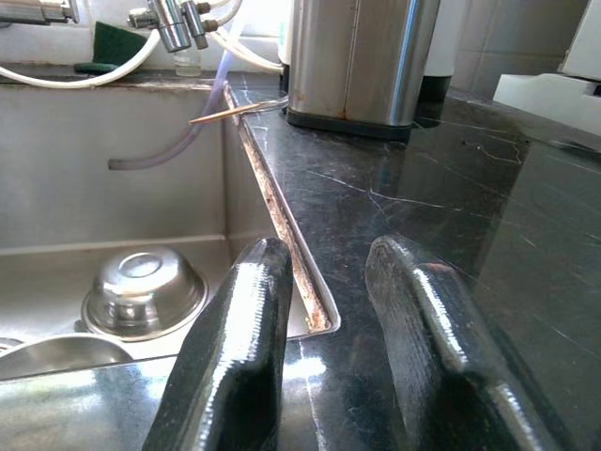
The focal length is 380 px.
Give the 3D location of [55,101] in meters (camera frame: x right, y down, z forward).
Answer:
(-0.292, -0.143, 0.442)

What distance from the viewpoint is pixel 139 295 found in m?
0.43

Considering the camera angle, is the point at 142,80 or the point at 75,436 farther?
the point at 142,80

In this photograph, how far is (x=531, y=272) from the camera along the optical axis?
0.536 ft

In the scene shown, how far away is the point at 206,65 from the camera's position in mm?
489

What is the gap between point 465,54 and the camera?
611 millimetres

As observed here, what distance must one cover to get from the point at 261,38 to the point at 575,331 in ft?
1.55

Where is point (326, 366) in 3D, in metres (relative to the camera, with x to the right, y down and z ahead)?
(0.006, 0.040, 0.106)

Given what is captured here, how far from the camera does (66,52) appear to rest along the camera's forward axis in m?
0.46

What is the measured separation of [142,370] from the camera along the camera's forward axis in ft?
0.32

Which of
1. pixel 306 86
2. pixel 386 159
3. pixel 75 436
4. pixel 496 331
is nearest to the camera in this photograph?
pixel 496 331

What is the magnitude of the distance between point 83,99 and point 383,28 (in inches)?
14.24

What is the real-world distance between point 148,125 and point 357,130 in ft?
0.97

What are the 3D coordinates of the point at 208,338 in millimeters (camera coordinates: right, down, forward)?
(-16, 19, 63)

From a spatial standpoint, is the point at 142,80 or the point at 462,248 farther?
the point at 142,80

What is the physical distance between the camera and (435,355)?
0.198 ft

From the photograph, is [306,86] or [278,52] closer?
[306,86]

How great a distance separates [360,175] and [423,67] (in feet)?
0.42

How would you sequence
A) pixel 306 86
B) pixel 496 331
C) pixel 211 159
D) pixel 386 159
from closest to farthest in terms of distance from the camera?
pixel 496 331 → pixel 386 159 → pixel 306 86 → pixel 211 159

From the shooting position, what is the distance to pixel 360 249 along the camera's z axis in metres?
0.16

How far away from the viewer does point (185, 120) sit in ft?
1.60

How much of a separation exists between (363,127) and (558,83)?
1.084 ft

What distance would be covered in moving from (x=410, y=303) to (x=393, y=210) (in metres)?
0.13
